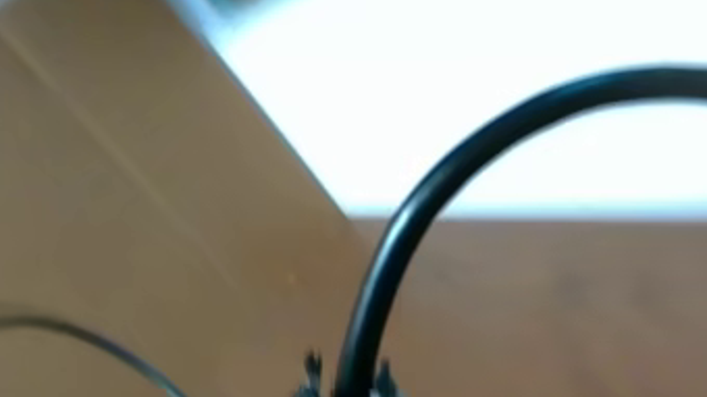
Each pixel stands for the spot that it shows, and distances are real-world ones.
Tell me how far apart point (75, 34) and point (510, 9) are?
2.009 ft

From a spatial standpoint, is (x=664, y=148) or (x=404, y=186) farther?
(x=404, y=186)

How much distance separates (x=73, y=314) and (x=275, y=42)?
470 mm

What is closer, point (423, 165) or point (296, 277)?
point (423, 165)

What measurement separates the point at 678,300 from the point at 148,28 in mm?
778

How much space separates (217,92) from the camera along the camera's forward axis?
1034mm

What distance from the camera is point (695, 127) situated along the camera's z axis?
606 mm

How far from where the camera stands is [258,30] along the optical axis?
3.074 feet

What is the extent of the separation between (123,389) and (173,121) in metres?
0.397

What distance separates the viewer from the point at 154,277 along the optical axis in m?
0.983

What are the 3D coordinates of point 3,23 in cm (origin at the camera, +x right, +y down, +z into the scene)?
(-47.0, -23.4, 87.9)

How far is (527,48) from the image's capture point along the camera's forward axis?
0.653 m

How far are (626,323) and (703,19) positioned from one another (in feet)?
0.832

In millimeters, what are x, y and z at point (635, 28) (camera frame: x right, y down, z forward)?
(231, -141, 563)

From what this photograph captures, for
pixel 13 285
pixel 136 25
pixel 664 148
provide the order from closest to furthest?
1. pixel 664 148
2. pixel 13 285
3. pixel 136 25

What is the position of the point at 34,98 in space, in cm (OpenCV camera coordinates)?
(-43.5, -13.6, 89.8)

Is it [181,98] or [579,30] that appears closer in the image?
[579,30]

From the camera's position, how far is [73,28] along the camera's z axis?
92.4 centimetres

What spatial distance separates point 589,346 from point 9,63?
31.05 inches

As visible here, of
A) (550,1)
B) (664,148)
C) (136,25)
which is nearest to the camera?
(550,1)

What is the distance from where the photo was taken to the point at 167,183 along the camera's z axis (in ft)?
3.265

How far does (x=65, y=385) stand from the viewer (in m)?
0.911

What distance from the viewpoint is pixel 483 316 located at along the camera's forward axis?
70.6 cm
